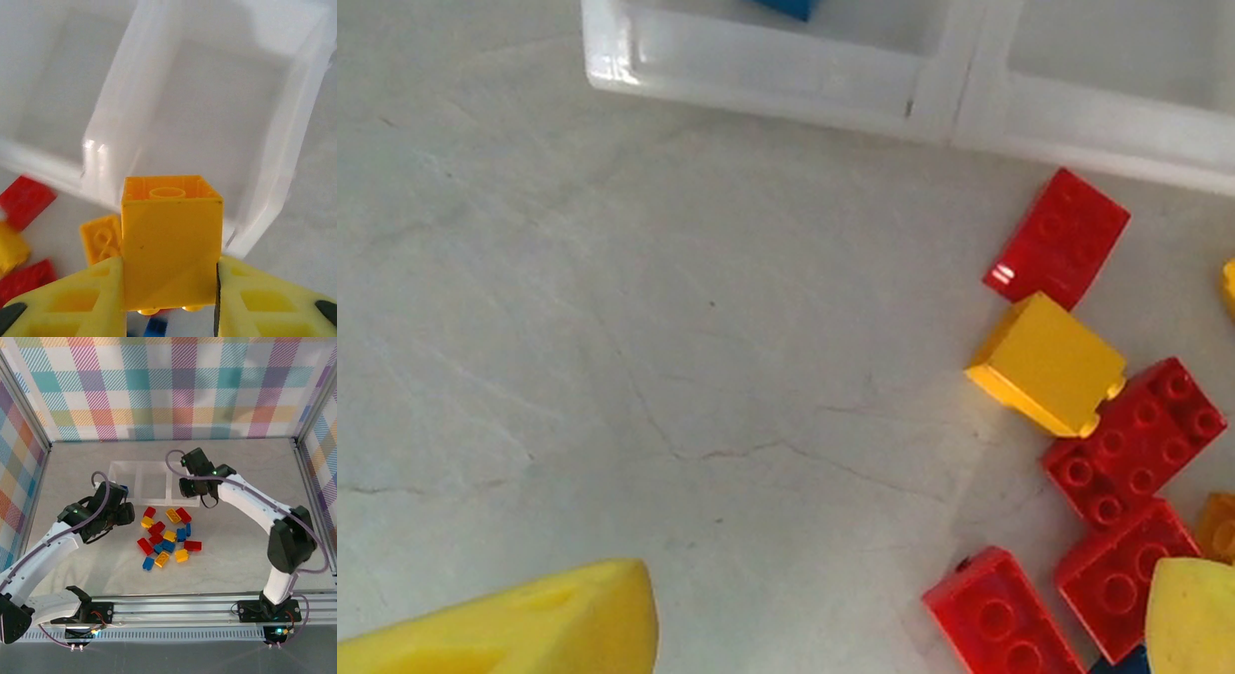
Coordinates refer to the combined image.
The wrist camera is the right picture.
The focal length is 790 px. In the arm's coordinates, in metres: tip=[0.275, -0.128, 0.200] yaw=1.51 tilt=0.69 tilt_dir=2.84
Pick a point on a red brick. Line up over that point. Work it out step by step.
Red brick: at (1037, 658)
Going straight down, the gripper lands at: (798, 518)
Gap right in the picture ≈ 0.077 m
Gap up in the picture ≈ -0.044 m
Picture right, in the arm's axes = (cos(yaw), sin(yaw)) = (cos(1.51), sin(1.51)) = (0.061, 0.998)
Picture up, in the arm's axes = (-sin(yaw), cos(yaw)) = (-0.998, 0.061)
Move = gap right × picture right + gap up × picture up = 0.077 × (0.061, 0.998) + (-0.044) × (-0.998, 0.061) = (0.049, 0.074) m
New position = tip + move = (0.275, -0.128) + (0.049, 0.074) = (0.324, -0.054) m
Length of the move = √(0.049² + 0.074²) = 0.089 m
Already lined up (within 0.02 m)? 0.089 ≥ 0.02, so no
